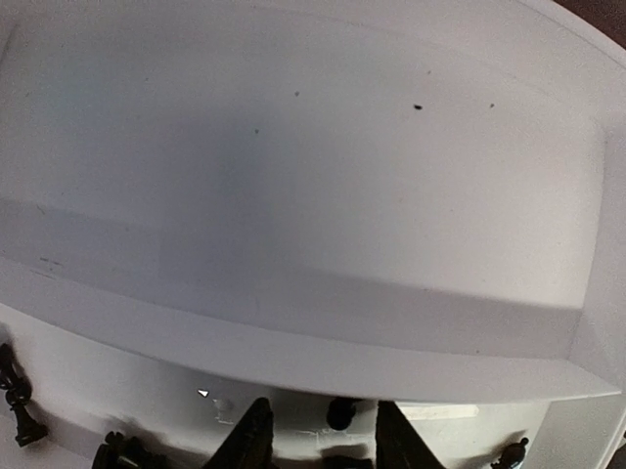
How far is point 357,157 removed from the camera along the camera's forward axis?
0.300ft

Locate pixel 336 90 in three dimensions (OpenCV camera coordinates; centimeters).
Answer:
(0.4, -4.5, 8.9)

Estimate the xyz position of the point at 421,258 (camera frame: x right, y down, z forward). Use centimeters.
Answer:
(2.9, 0.4, 9.5)

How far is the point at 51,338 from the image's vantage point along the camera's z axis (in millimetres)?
89

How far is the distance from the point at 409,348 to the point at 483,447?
61 millimetres

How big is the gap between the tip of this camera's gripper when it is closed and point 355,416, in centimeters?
1.1

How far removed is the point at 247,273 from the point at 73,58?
102 mm

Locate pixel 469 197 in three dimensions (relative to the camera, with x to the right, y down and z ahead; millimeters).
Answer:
(46, -14, 94)

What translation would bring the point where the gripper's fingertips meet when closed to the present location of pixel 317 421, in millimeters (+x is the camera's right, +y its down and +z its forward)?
(-3, 5, 4)

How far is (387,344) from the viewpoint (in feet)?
0.315

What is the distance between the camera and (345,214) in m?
0.092

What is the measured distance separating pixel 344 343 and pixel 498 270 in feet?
0.180

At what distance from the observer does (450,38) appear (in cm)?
8.8

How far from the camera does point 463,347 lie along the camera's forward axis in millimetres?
98

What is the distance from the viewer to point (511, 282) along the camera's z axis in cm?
9.7

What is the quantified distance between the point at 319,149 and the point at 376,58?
0.035 m

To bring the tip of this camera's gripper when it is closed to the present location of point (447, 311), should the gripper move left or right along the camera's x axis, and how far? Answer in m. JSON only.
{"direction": "right", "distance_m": 0.038}

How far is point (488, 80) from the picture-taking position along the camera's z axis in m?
0.092

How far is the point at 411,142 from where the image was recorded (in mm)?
92

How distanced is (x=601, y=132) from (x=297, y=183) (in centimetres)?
12.4

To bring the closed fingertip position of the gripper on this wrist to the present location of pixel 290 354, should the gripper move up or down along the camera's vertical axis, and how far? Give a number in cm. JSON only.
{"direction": "up", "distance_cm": 2.1}

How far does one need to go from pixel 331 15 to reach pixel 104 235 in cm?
9.9
